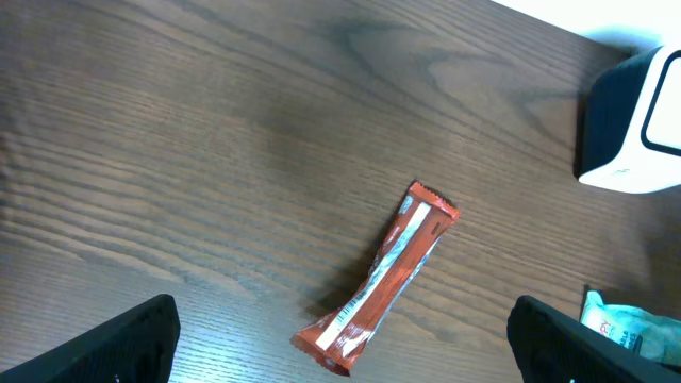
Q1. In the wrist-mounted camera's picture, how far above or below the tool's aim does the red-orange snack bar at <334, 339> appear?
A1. 14.0 cm down

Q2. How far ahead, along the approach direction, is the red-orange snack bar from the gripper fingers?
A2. around 11.1 cm

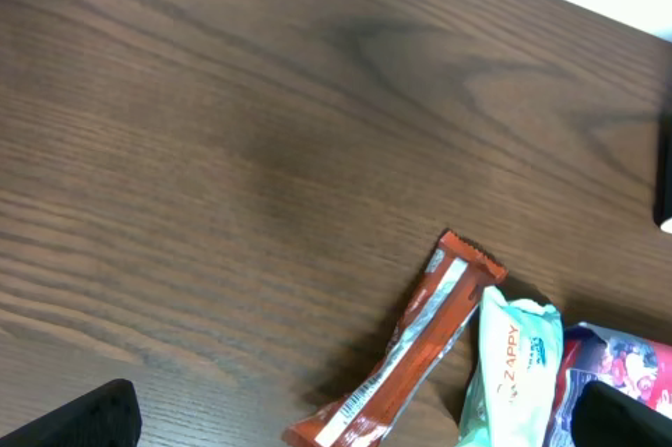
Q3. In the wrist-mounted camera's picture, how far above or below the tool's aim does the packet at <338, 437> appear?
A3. 13.7 cm down

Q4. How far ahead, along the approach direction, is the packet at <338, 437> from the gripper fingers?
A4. around 11.0 cm

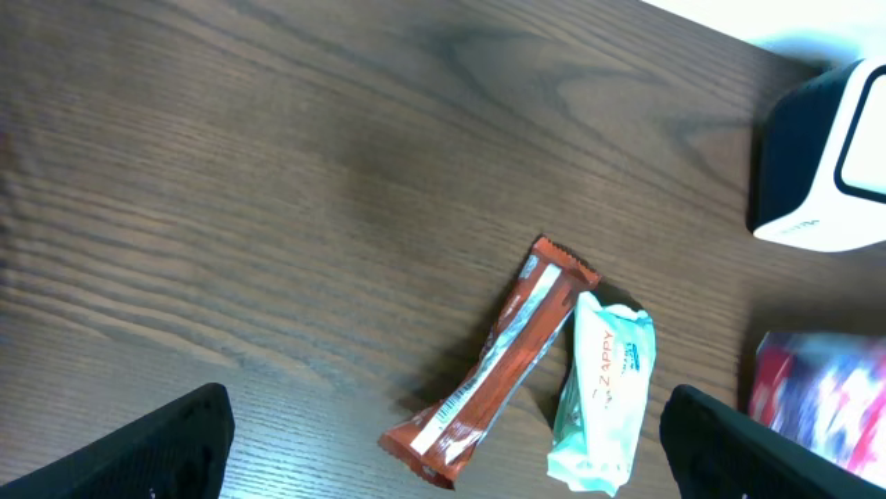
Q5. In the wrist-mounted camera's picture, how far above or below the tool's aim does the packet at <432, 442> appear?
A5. 13.7 cm down

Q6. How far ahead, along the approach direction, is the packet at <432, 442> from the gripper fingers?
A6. around 10.9 cm

